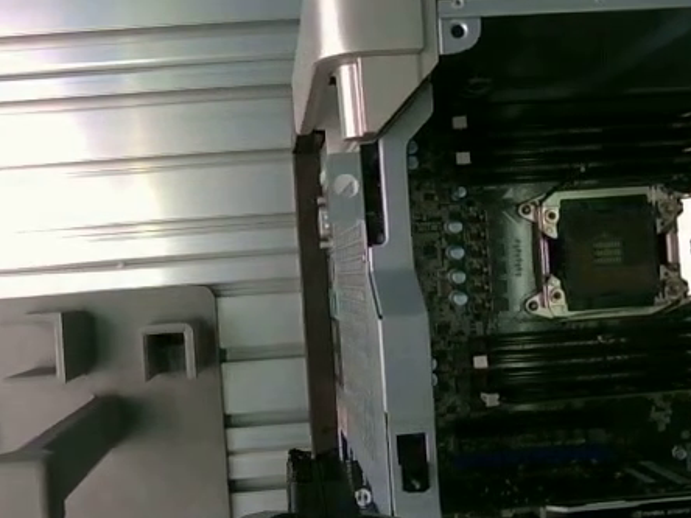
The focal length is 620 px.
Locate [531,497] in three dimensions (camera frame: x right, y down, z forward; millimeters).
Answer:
(90, 116, 305)

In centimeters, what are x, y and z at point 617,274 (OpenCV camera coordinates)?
(15.8, 0.9, 37.6)

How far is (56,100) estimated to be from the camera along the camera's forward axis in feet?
1.18

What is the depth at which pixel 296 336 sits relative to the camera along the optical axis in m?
0.37

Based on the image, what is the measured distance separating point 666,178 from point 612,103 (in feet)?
0.18

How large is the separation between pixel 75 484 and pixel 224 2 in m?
0.28

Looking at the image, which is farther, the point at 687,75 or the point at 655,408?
the point at 655,408

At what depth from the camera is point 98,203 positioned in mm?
359

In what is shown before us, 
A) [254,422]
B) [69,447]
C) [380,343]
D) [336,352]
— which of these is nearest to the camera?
[380,343]

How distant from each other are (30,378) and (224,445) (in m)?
0.12

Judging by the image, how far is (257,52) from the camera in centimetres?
37.3

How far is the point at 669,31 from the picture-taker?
0.28m

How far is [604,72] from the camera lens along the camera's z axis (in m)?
0.33

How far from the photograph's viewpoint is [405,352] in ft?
0.68

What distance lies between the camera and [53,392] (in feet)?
1.14

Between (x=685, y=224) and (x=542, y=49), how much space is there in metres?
0.17

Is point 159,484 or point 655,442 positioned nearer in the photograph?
point 159,484

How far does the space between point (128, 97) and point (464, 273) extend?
0.737ft

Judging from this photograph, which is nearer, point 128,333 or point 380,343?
point 380,343

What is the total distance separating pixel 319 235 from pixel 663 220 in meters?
0.20

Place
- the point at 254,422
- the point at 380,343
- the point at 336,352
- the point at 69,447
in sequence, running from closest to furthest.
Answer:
1. the point at 380,343
2. the point at 69,447
3. the point at 336,352
4. the point at 254,422

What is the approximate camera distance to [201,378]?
36.0 centimetres

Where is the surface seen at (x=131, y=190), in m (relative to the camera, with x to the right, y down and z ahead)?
(-0.129, -0.041, 0.362)
